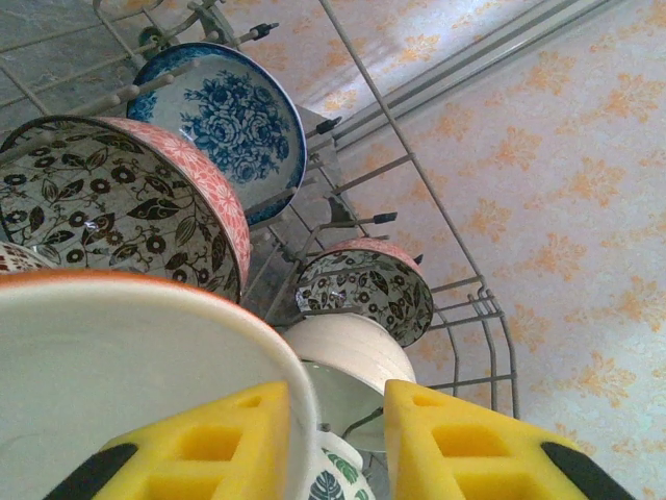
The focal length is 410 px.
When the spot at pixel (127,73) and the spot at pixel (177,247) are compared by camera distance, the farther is the spot at pixel (127,73).
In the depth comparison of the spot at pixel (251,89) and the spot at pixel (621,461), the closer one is the spot at pixel (251,89).
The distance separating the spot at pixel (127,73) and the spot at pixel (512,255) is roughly 45.7 cm.
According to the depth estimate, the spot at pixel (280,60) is 45.8 cm from the camera.
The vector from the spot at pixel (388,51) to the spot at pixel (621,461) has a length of 53.3 cm.
